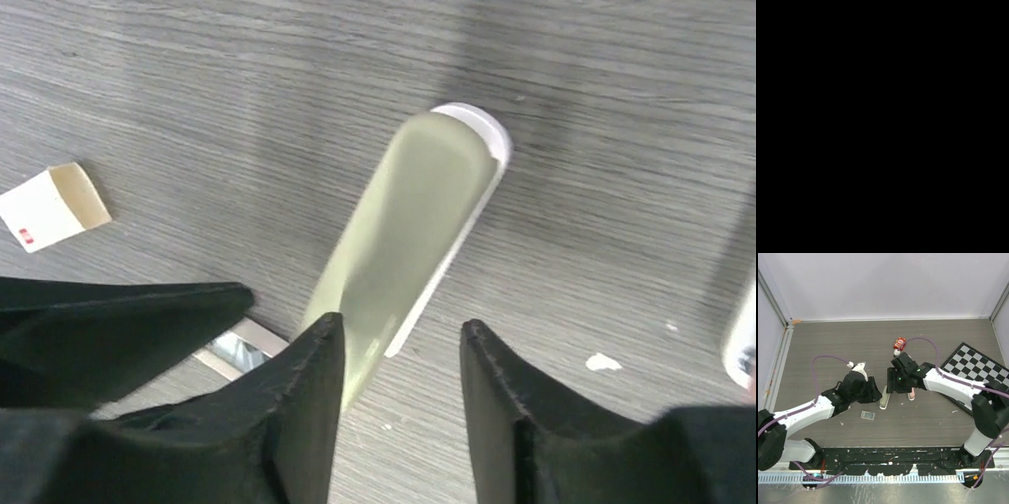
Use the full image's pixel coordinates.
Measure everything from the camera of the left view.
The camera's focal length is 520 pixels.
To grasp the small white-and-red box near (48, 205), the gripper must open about 1.2 inches.
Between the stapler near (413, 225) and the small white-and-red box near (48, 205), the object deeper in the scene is the small white-and-red box.
